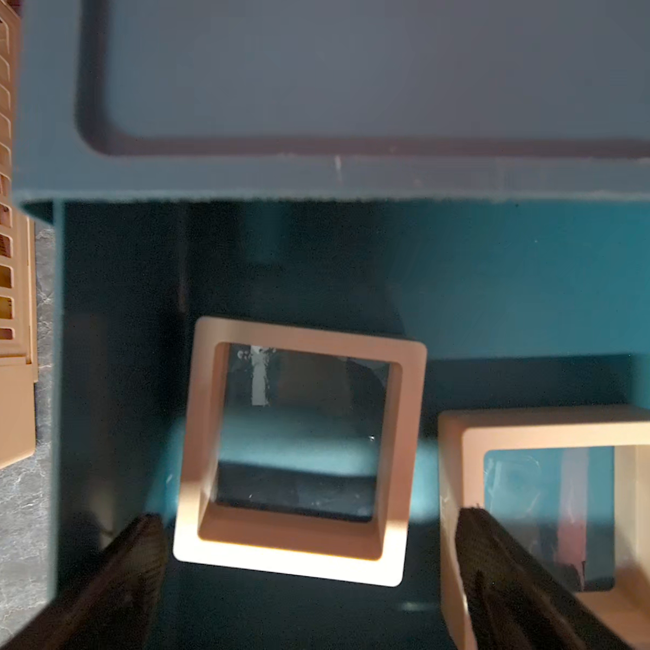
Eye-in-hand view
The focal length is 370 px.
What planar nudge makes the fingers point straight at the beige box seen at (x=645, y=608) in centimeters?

right by 10.7 cm and down by 4.1 cm

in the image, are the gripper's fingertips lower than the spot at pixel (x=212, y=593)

no

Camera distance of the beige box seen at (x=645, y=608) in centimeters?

11.6 cm

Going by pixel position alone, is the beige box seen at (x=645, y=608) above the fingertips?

no

